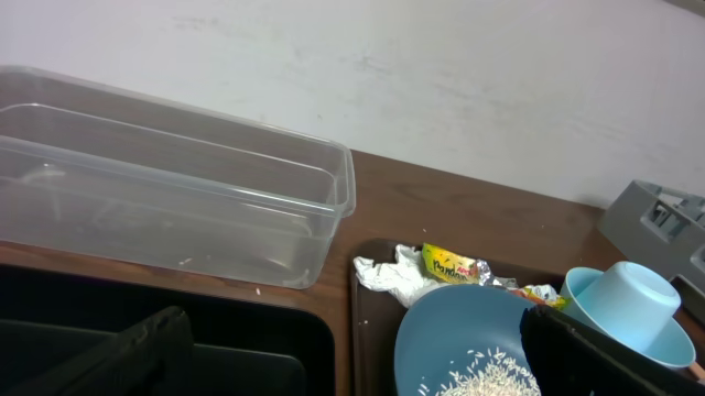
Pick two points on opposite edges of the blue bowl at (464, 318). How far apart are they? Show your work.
Actual size ≈ 7.0 cm
Edge pixels: (461, 285), (465, 373)
Apparent size = √((465 − 461)² + (373 − 285)²) = 88 px
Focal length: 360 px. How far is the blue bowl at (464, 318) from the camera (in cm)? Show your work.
Distance = focal length × actual size ÷ apparent size = 360 × 7.0 ÷ 88 = 28.6 cm
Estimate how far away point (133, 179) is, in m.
0.242
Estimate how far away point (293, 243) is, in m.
0.288
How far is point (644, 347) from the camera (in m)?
0.333
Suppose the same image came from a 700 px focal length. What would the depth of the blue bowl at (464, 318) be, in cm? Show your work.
Distance = focal length × actual size ÷ apparent size = 700 × 7.0 ÷ 88 = 55.7 cm
